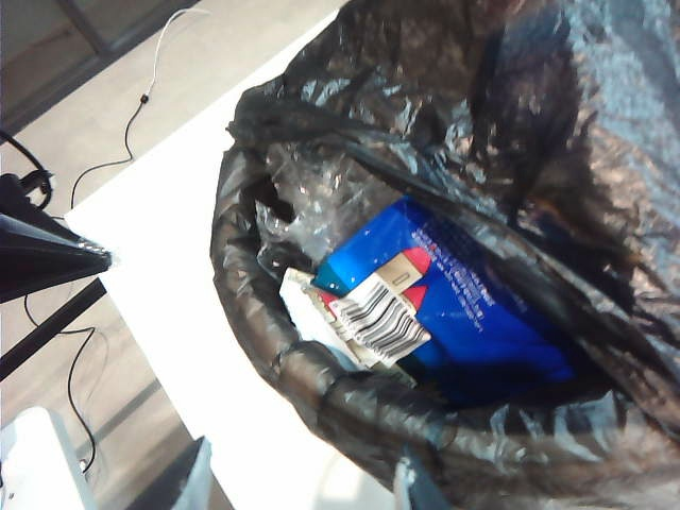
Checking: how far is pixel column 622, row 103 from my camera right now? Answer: 13.5 cm
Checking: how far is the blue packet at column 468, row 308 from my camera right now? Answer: 17.8 cm
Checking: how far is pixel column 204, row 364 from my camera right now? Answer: 48.4 cm
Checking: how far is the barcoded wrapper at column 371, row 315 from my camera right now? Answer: 18.6 cm
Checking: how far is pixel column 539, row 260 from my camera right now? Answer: 13.0 cm
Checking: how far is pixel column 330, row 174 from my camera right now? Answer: 19.2 cm
